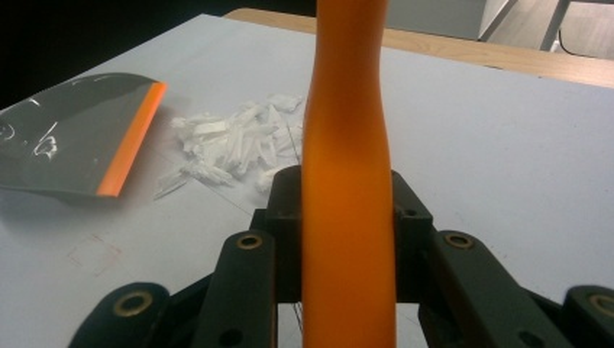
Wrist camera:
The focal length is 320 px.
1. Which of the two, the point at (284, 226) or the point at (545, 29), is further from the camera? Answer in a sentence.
For the point at (284, 226) versus the point at (545, 29), the deeper object is the point at (545, 29).
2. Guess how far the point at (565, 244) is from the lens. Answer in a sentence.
The distance between the lens and the point at (565, 244) is 200 mm.
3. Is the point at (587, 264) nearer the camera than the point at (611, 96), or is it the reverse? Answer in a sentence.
Measured from the camera, the closer of the point at (587, 264) and the point at (611, 96) is the point at (587, 264).
